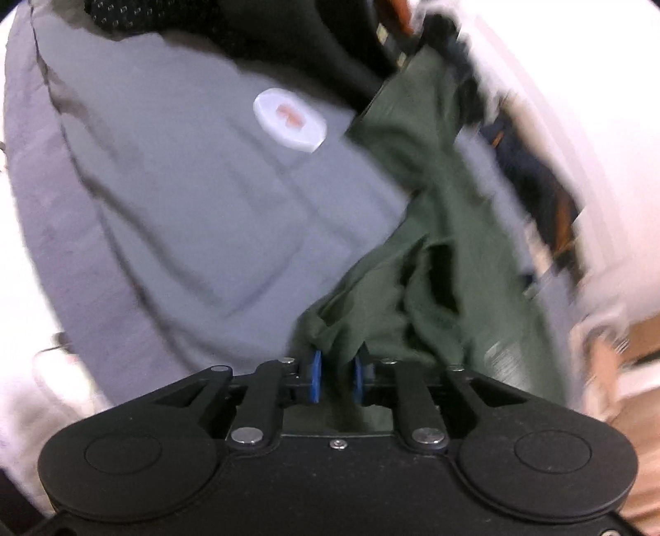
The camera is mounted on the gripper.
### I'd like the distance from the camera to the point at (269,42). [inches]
Approx. 8.0 inches

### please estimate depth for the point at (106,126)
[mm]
Approx. 128 millimetres

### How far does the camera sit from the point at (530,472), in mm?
Approx. 42 millimetres

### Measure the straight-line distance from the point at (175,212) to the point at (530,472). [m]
Approx. 0.177 metres

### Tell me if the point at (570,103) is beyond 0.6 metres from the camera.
Yep

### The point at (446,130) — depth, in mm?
Approx. 354 millimetres

